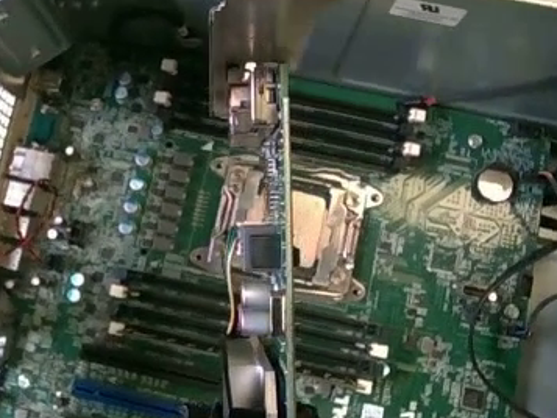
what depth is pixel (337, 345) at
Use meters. I'd say 0.35 meters.
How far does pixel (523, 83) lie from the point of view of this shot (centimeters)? 33 centimeters.
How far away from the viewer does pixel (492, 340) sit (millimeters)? It's about 366 millimeters away.
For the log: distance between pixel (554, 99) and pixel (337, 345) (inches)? Around 7 inches.
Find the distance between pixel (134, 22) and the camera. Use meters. Roughly 0.34 meters.
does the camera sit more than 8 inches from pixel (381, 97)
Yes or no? Yes.
